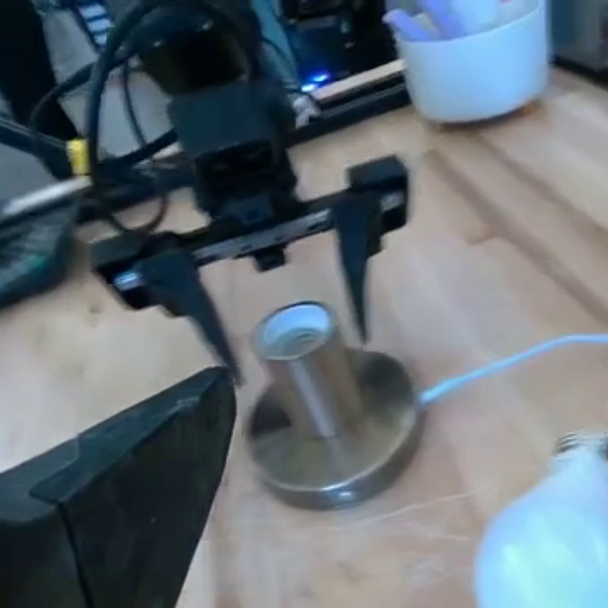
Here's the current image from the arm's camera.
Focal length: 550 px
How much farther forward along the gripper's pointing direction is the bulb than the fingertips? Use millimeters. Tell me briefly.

40 millimeters.

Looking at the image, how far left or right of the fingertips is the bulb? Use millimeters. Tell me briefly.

Maybe 50 millimeters to the right.

